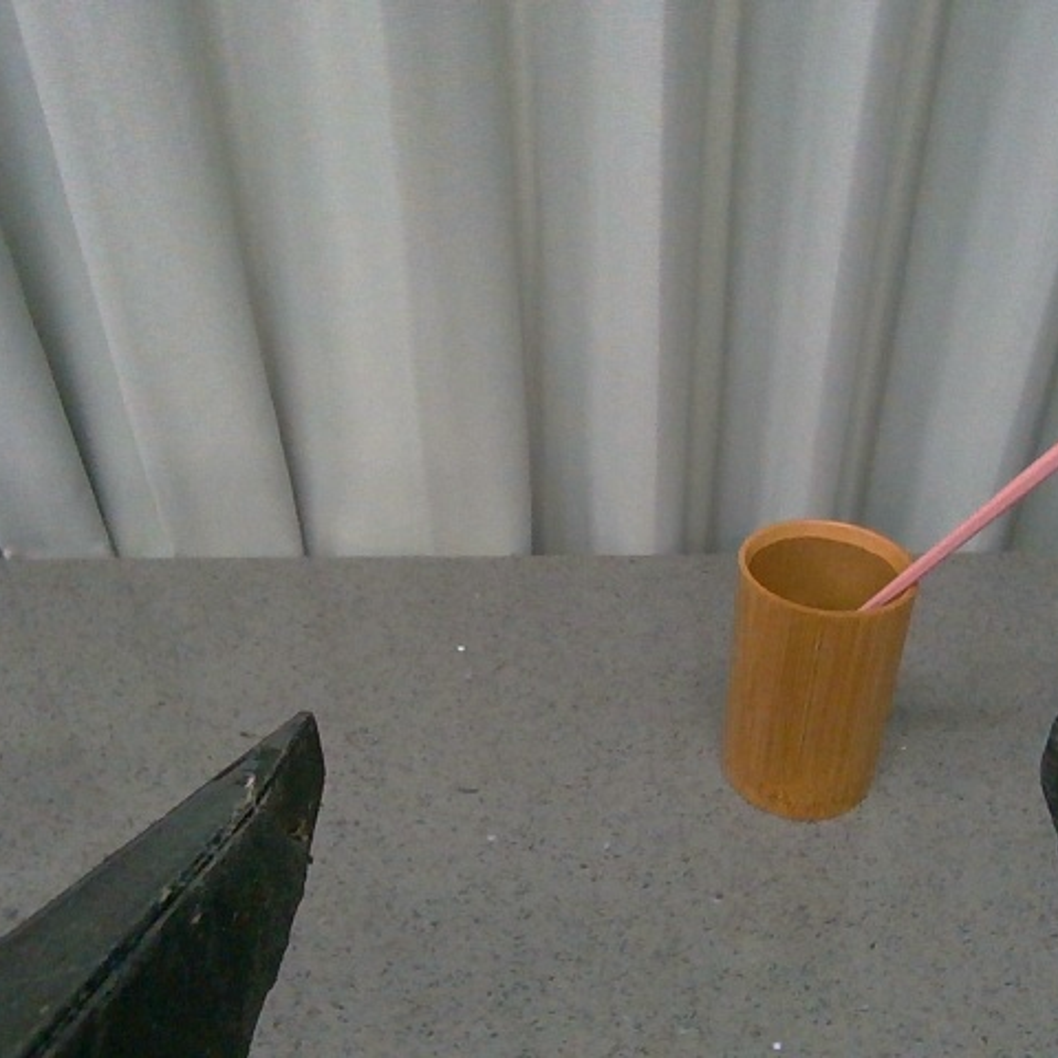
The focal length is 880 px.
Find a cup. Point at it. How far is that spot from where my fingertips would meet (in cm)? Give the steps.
Where the fingertips would meet: at (662, 736), depth: about 10.0 cm
Cup: at (816, 662), depth: about 38.5 cm
Forward = object depth - fingertip depth = 38.5 - 10.0 = 28.5 cm
Right of the fingertips: about 9.0 cm
Down from the fingertips: about 3.1 cm
Straight-line distance = sqrt(forward^2 + right^2 + down^2) = sqrt(28.5^2 + 9.0^2 + 3.1^2) = 30.0 cm
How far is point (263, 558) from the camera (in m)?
0.65
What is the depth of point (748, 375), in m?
0.62
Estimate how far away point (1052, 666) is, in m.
0.54
